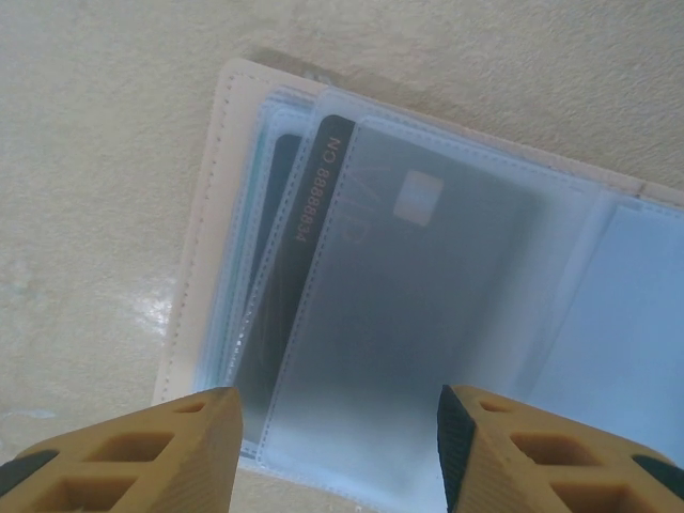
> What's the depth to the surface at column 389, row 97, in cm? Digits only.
10.2
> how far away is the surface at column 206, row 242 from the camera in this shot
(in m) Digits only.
0.113
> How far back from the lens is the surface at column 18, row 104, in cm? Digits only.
11.4
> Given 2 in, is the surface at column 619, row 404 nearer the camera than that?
No.
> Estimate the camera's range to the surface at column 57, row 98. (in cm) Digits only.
11.3
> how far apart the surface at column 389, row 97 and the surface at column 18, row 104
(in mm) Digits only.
101
